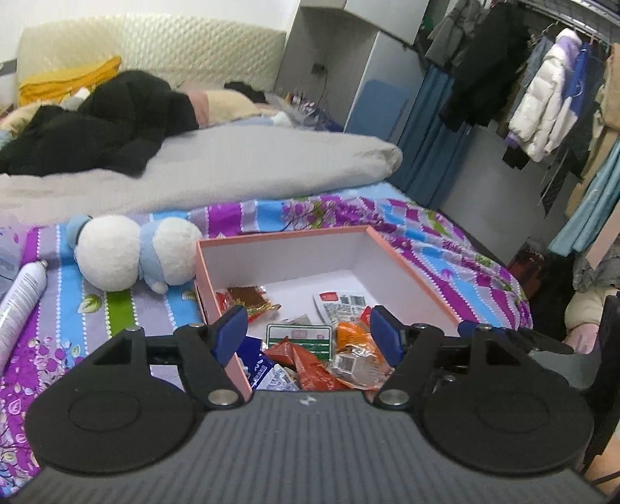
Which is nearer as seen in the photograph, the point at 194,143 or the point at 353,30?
the point at 194,143

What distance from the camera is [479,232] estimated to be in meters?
2.17

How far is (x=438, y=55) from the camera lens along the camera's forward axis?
1.26 metres

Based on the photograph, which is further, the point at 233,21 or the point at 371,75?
the point at 371,75

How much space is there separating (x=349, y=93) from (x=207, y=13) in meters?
1.17

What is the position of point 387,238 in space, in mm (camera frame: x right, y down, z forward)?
(203, -17, 744)

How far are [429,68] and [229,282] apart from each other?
2.48 metres

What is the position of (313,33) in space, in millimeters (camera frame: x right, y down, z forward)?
(27, -1583, 1768)

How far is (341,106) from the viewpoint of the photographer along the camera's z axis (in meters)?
1.98

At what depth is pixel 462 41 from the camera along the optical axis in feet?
3.86

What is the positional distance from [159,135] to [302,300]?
65.0 cm

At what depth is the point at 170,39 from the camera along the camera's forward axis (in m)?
1.28

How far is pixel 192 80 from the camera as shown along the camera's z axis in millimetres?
1525

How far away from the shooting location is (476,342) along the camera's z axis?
0.08 meters

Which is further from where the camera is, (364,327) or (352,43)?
(352,43)

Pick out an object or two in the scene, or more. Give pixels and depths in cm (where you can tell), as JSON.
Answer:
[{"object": "blue packet", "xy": [258, 366], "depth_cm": 36.1}, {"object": "orange packet", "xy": [355, 341], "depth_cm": 40.2}, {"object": "rack", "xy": [579, 26]}, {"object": "grey duvet", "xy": [233, 167], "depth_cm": 73.7}, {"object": "green-and-white packet", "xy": [299, 335], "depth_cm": 41.8}, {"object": "white-and-blue plush toy", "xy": [134, 252], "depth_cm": 39.9}]

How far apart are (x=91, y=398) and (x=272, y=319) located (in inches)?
17.32

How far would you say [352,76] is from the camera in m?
1.84
